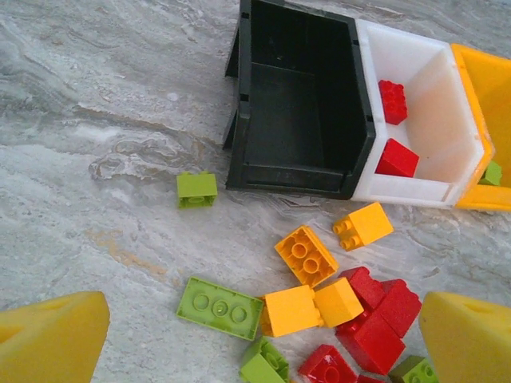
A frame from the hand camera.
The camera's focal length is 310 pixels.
Which is closer to the gripper's fingertips, the black bin near (300,133) or the white bin near (439,129)?
1) the white bin
2) the black bin
Answer: 2
Quick check: is the small green brick near (197,191) left or right of the hand in the frame?
1) left
2) right
Answer: 1
moving the glossy green brick near (210,305) right: does that increase its distance from the gripper?
1) No
2) Yes
Answer: 1
Would going 20 cm forward take the gripper's fingertips beyond the glossy green brick near (210,305)?
1) Yes
2) No
Answer: 1
